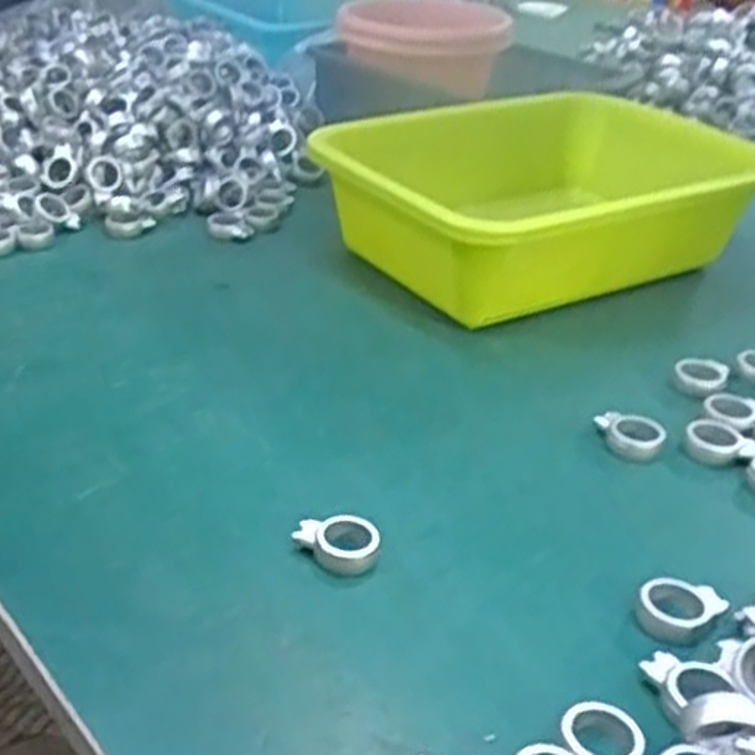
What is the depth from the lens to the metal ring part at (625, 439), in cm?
47.0
